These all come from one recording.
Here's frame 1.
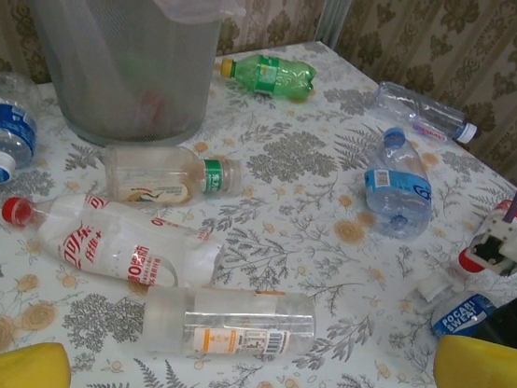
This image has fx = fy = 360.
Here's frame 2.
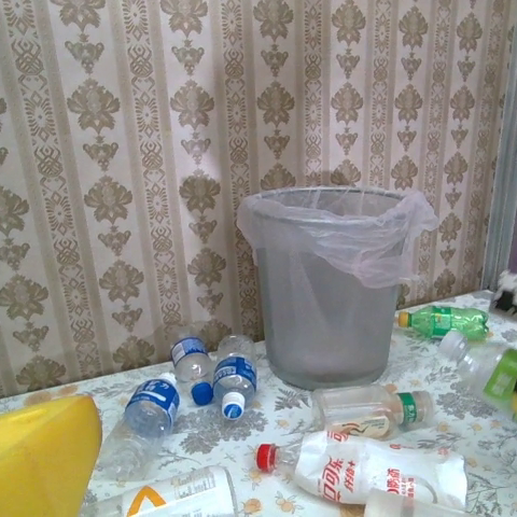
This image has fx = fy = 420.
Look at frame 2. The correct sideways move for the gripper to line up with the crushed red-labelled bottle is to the right.
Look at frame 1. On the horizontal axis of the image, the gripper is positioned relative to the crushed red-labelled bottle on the right.
